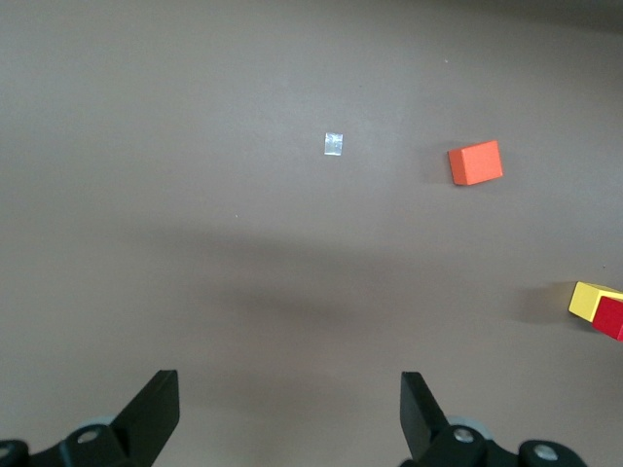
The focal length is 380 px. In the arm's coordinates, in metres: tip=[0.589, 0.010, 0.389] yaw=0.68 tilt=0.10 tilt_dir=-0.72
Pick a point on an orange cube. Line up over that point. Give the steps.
Orange cube: at (477, 162)
Where the gripper would land: (302, 230)
Offset right in the picture ≈ 0.232 m
Offset up in the picture ≈ 0.093 m
Picture right, in the arm's axes = (cos(yaw), sin(yaw)) = (cos(0.68), sin(0.68)) = (0.778, 0.629)
Picture up, in the arm's axes = (-sin(yaw), cos(yaw)) = (-0.629, 0.778)
Move = offset right × picture right + offset up × picture up = 0.232 × (0.778, 0.629) + 0.093 × (-0.629, 0.778) = (0.122, 0.218) m
Target = tip + move = (0.589, 0.010) + (0.122, 0.218) = (0.711, 0.228) m
Length of the move = √(0.122² + 0.218²) = 0.250 m
Lined up before the move (within 0.02 m)? 0.250 ≥ 0.02, so no
